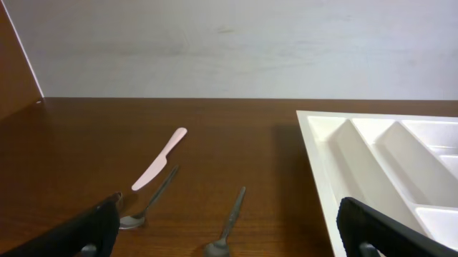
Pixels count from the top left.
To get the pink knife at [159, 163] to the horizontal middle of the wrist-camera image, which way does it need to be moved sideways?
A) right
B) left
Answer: A) right
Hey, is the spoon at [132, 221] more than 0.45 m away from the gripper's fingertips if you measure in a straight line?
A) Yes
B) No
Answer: B) No
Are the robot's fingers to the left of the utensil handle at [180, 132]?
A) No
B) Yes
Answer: A) No
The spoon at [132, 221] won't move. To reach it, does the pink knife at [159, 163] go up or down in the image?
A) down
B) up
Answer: A) down
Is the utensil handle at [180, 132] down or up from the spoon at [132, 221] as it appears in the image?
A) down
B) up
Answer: B) up
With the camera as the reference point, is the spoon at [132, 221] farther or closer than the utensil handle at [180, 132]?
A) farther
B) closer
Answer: B) closer
